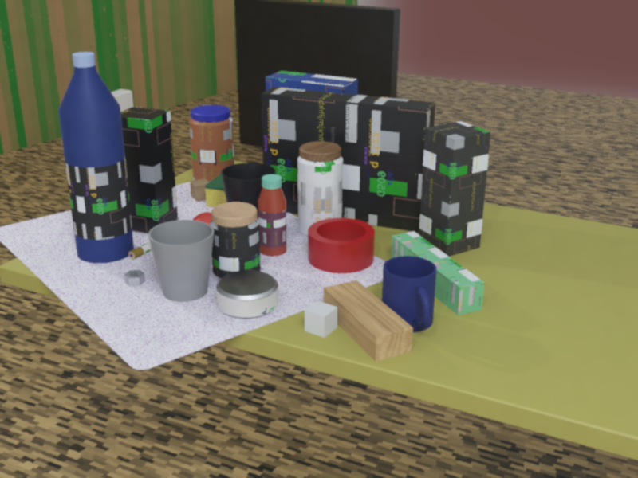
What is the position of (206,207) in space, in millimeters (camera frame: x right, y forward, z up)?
(-203, 1453, 57)

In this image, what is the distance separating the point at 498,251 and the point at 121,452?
3.716ft

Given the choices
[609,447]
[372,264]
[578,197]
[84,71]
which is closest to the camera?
[609,447]

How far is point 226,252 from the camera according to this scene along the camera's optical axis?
116.0cm

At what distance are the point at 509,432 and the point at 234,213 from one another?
46.68 inches

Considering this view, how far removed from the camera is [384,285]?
1.054 m

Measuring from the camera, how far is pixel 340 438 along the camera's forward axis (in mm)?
2010

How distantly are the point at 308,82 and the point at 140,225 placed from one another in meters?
0.407

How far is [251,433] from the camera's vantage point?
2.026 meters

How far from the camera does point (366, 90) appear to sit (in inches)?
149.75

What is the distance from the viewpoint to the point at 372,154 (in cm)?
133.0

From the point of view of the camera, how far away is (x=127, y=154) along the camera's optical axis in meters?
1.296

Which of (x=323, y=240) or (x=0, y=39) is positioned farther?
(x=0, y=39)

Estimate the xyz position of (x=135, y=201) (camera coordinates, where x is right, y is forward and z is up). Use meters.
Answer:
(-0.302, 1.327, 0.061)

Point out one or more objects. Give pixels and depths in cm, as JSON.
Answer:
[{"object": "box", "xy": [449, 274], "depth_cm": 111.4}]

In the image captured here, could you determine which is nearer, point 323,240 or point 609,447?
point 609,447

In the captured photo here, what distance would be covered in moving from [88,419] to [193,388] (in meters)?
0.287

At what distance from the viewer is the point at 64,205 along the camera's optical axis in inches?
135.30
